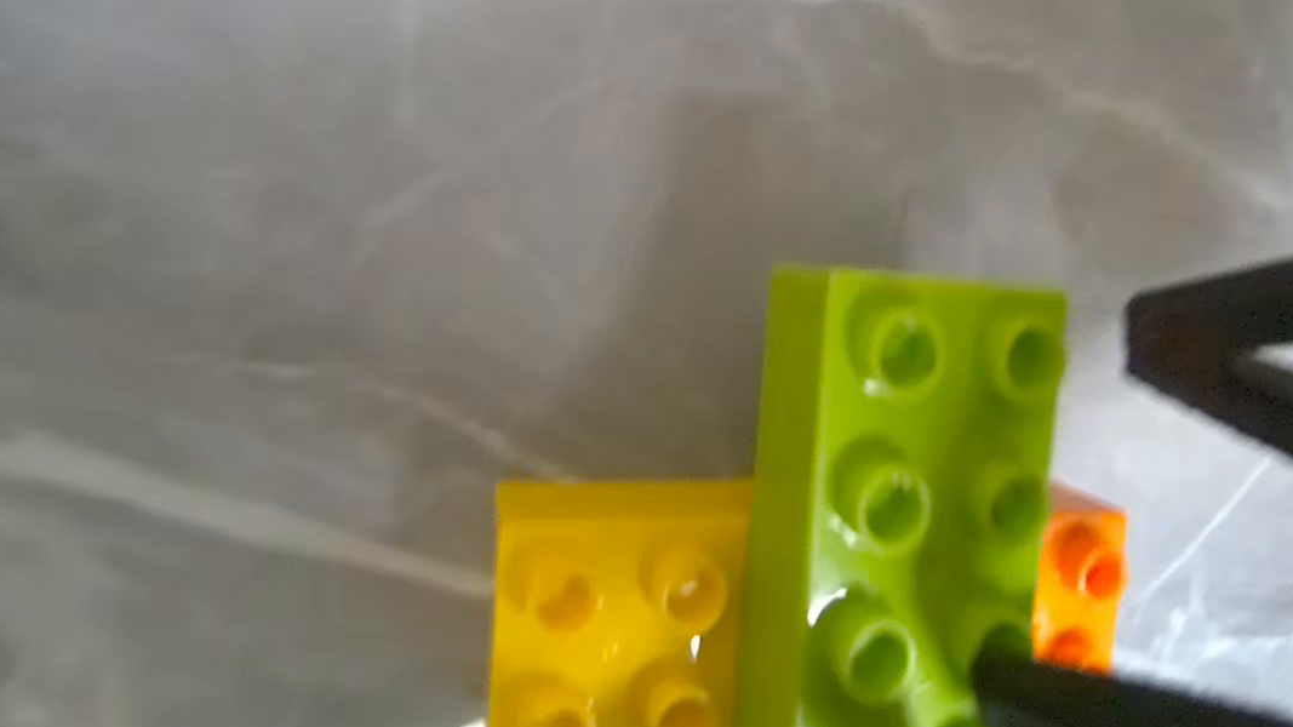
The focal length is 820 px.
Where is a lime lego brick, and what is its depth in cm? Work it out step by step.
Pixel: (907, 411)
Opposite edges: (750, 554), (1033, 580)
Apparent size = √((1033 − 750)² + (580 − 554)²) = 284 px
Actual size ≈ 3.4 cm
Depth = focal length × actual size / apparent size = 820 × 3.4 / 284 = 9.8 cm
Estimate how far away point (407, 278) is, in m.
0.111
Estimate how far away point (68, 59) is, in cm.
9.7
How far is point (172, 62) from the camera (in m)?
0.100
